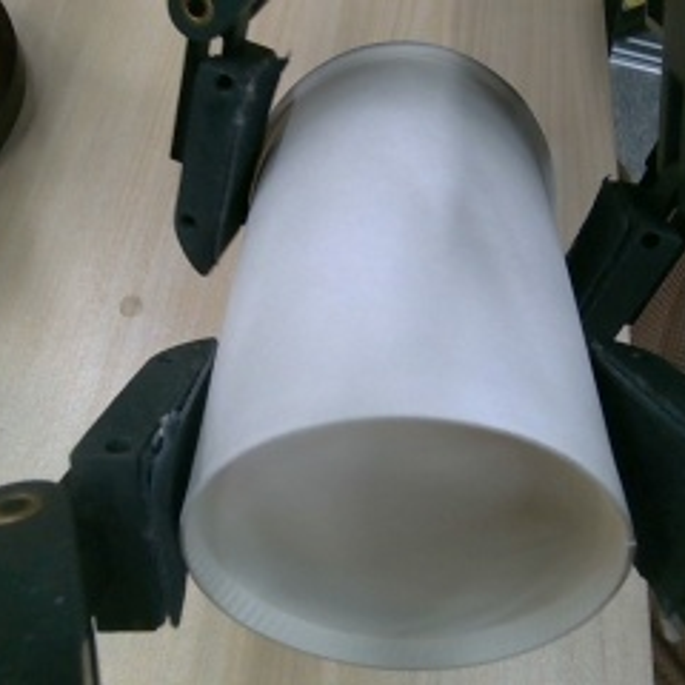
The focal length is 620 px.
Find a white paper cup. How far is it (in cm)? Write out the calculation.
Position in the image: (409, 538)
Edges: (210, 402), (578, 320)
Span in pixels = √((578 - 210)² + (402 - 320)²) = 377 px
Real span ≈ 4.7 cm
Distance = focal length × real span / span in pixels = 620 × 4.7 / 377 = 7.7 cm
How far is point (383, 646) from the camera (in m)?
0.08
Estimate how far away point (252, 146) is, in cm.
11.1
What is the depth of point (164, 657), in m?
0.14
